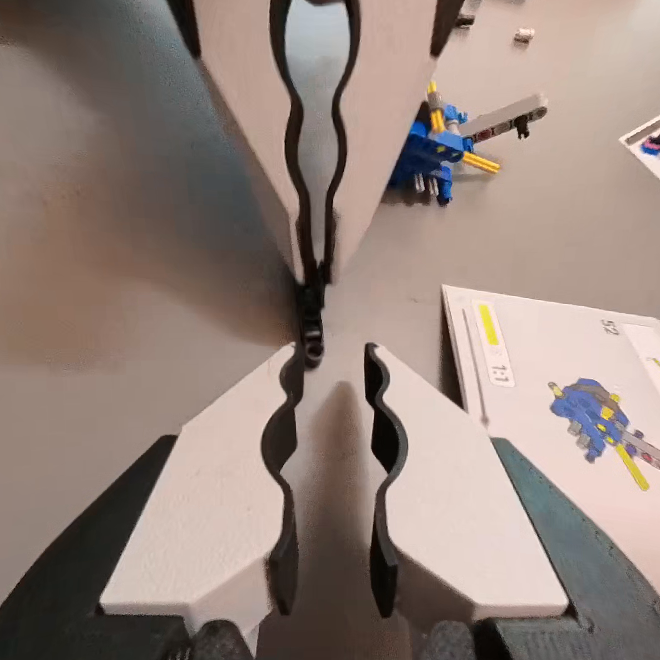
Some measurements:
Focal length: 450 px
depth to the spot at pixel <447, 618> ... 0.061 meters
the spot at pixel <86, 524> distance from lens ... 0.071 meters
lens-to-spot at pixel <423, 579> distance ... 0.063 meters
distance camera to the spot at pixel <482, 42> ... 0.286 meters
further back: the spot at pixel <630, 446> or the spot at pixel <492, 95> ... the spot at pixel <492, 95>
